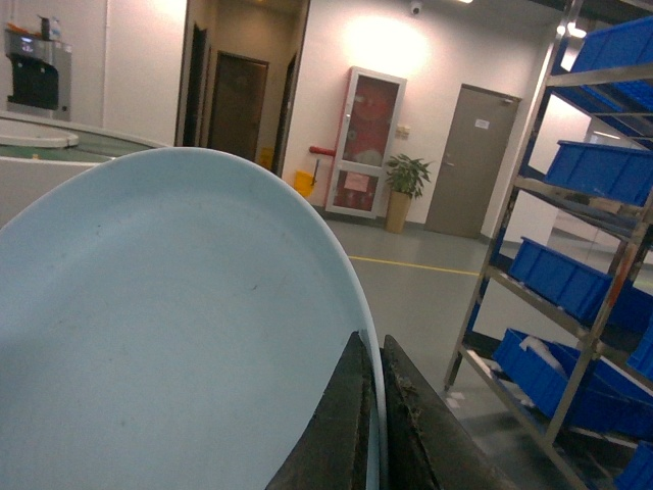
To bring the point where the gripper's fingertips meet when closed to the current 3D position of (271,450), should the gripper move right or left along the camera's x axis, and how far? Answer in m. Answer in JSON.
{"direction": "left", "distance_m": 0.025}

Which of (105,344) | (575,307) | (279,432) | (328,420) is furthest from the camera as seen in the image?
(575,307)

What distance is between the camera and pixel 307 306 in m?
0.12

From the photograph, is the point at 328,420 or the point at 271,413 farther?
the point at 271,413

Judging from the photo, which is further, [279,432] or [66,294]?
[66,294]

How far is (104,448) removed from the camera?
0.12 metres

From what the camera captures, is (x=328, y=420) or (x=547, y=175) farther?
(x=547, y=175)

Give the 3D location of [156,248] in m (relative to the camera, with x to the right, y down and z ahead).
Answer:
(-0.063, -0.002, 0.146)

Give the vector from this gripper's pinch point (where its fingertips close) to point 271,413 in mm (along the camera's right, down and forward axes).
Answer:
(-26, 21, 11)

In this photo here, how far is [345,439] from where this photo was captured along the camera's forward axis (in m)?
0.07

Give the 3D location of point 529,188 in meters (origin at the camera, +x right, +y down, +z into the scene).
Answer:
(0.835, -0.282, 1.732)

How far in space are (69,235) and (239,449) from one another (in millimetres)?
103

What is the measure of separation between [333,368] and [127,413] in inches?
2.64

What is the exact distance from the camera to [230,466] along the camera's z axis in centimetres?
10.9

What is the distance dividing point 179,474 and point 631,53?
187.3 centimetres

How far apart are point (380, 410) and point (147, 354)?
8.4 centimetres

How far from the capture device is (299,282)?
0.393 ft

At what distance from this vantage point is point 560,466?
4.491 ft

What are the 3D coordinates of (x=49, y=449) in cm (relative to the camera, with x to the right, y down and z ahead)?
(-8.6, 5.9, 12.4)

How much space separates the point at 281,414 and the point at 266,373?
0.047 feet

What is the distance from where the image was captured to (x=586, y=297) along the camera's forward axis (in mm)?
1445

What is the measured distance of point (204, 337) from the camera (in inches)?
5.10

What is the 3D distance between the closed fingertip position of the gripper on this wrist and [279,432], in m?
0.03

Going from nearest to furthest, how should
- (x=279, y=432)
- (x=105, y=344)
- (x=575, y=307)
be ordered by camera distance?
1. (x=279, y=432)
2. (x=105, y=344)
3. (x=575, y=307)

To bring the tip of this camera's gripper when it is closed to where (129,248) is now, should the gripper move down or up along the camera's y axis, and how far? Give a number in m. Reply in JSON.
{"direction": "up", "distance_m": 0.025}

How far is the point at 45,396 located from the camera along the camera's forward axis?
0.13 meters
